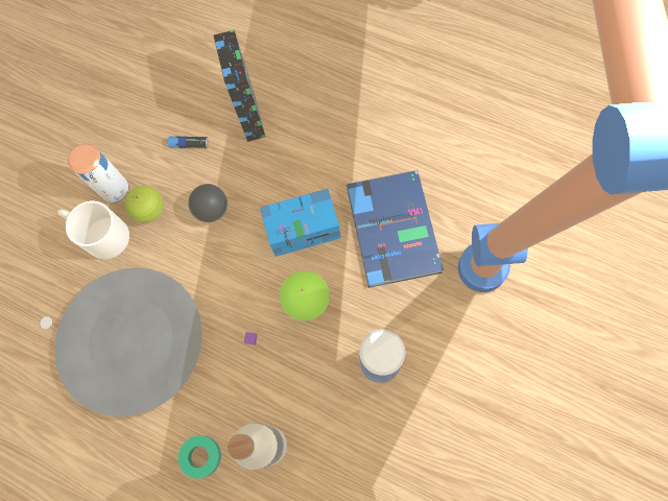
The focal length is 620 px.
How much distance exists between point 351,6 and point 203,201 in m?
0.50

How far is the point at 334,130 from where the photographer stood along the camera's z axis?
1128 mm

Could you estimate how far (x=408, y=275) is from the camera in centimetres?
102.0

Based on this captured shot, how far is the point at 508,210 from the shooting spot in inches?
41.98

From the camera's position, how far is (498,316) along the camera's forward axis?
1.01m

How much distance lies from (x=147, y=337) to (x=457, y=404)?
0.52m

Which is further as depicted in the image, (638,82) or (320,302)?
(320,302)

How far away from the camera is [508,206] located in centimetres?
106.9

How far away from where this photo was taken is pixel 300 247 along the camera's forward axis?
3.452 ft

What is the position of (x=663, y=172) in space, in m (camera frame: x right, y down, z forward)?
(0.217, -0.051, 0.406)

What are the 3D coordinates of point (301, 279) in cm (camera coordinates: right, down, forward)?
(-5.2, 4.5, 97.3)

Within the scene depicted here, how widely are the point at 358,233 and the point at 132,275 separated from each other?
0.39 m

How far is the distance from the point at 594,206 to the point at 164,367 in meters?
0.73

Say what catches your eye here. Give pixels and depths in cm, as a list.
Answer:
- can (381, 355): 88.1 cm
- box (239, 85): 95.9 cm
- battery (188, 142): 111.3 cm

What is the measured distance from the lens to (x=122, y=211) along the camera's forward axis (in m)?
1.10

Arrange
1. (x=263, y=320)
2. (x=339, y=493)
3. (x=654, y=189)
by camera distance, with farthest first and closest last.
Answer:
(x=263, y=320) → (x=339, y=493) → (x=654, y=189)

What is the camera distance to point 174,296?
3.397 ft

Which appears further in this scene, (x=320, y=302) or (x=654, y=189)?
(x=320, y=302)
